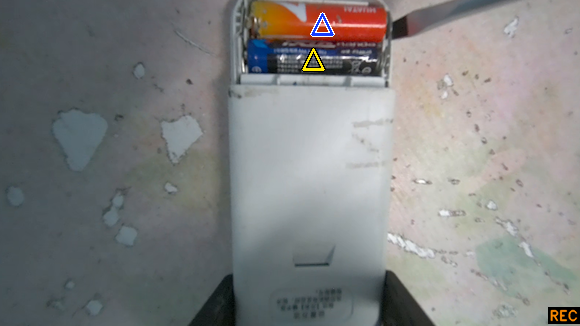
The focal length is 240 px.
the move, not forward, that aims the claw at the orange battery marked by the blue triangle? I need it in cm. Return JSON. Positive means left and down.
{"left_cm": -0.6, "down_cm": -8.4}

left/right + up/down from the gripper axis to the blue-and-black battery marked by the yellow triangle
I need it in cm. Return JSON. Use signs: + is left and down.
{"left_cm": -0.3, "down_cm": -7.5}

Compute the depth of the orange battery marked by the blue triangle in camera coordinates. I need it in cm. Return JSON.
{"result_cm": 7.2}

